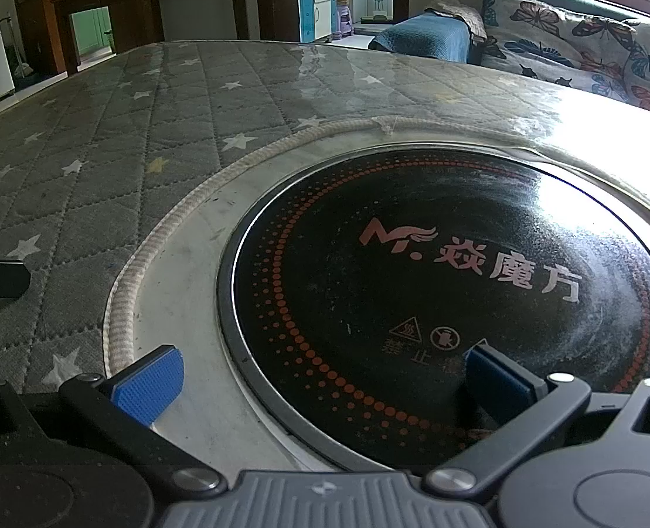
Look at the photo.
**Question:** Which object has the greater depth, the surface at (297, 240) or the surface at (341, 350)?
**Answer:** the surface at (297, 240)

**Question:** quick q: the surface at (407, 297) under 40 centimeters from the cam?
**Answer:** yes

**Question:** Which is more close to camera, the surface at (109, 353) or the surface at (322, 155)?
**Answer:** the surface at (109, 353)

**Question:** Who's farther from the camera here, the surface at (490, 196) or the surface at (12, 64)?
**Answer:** the surface at (12, 64)

